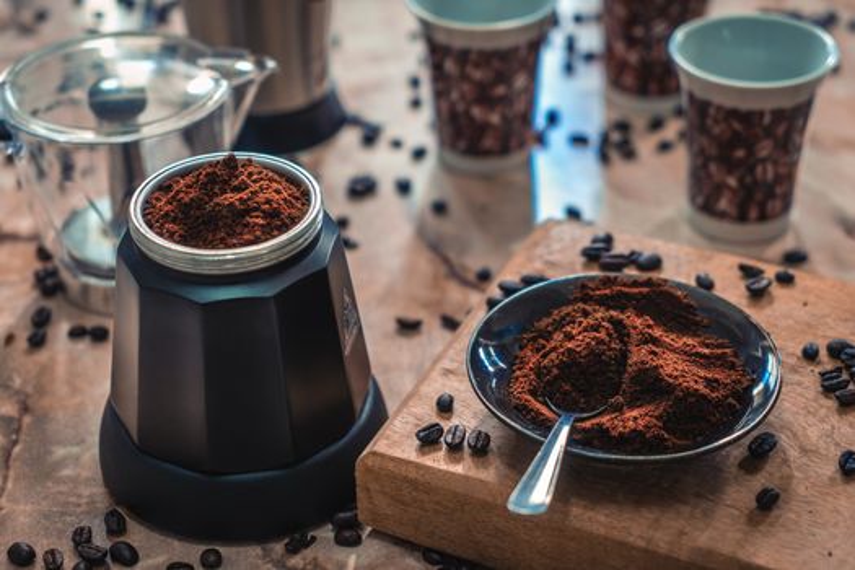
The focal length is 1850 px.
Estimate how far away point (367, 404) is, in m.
0.69
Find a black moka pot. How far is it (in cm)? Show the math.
Position in the image: (235, 378)
Endpoints: (232, 538), (245, 153)
Size in pixels = √((245 − 232)² + (538 − 153)²) = 385 px
Physical size ≈ 13.4 cm
Distance from the camera = focal length × physical size ÷ size in pixels = 1850 × 13.4 ÷ 385 = 64.4 cm
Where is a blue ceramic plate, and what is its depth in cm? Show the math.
Position in the image: (557, 293)
Endpoints: (469, 349), (779, 372)
Size in pixels = √((779 − 469)² + (372 − 349)²) = 311 px
Physical size ≈ 11.2 cm
Distance from the camera = focal length × physical size ÷ size in pixels = 1850 × 11.2 ÷ 311 = 66.6 cm
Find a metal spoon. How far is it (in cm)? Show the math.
Position in the image: (546, 466)
Endpoints: (520, 513), (574, 412)
Size in pixels = √((574 − 520)² + (513 − 412)²) = 115 px
Physical size ≈ 3.7 cm
Distance from the camera = focal length × physical size ÷ size in pixels = 1850 × 3.7 ÷ 115 = 59.5 cm
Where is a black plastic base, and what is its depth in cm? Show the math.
Position in the image: (238, 491)
Endpoints: (111, 491), (352, 477)
Size in pixels = √((352 − 111)² + (491 − 477)²) = 241 px
Physical size ≈ 8.7 cm
Distance from the camera = focal length × physical size ÷ size in pixels = 1850 × 8.7 ÷ 241 = 66.8 cm
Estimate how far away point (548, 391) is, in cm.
64.4
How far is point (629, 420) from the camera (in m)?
0.62
